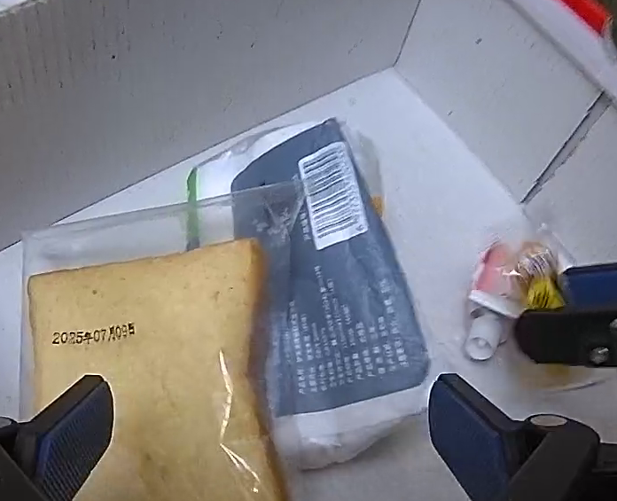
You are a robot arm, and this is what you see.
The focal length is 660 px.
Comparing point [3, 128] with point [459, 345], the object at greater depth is point [459, 345].
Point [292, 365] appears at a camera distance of 202 mm.
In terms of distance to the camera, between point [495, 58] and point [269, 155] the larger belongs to point [495, 58].
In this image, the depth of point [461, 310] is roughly 268 mm.
